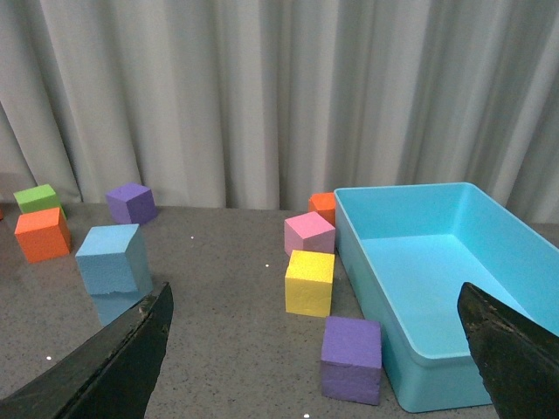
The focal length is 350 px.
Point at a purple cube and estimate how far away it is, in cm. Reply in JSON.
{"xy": [351, 358], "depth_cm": 33.4}
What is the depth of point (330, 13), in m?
0.540
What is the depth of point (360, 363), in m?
0.329
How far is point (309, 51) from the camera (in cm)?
59.5
